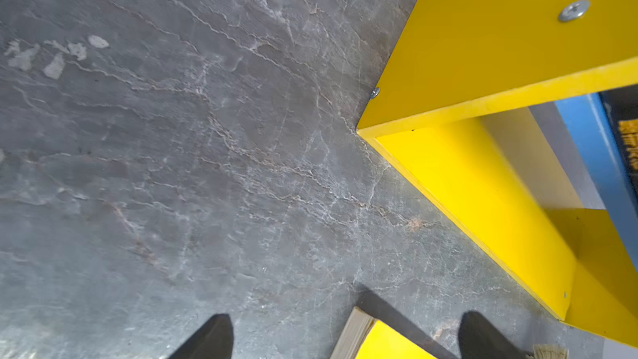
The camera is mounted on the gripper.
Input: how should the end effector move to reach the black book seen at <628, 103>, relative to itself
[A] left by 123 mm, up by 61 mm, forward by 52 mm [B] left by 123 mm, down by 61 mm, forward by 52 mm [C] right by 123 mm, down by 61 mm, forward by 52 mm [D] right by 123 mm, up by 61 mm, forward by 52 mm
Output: [D]
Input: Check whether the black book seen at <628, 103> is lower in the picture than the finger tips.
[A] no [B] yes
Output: [A]
